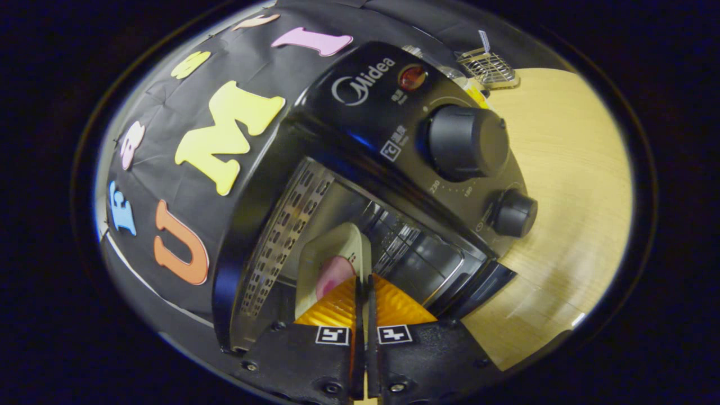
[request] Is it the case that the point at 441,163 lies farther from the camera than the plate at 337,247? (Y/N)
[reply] N
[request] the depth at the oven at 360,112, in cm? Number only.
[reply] 5.5
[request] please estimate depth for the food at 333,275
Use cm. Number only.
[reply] 17.6
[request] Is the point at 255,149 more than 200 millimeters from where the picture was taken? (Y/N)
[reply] Y
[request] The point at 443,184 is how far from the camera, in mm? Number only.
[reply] 73
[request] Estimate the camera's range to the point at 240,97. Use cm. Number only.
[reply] 35.7
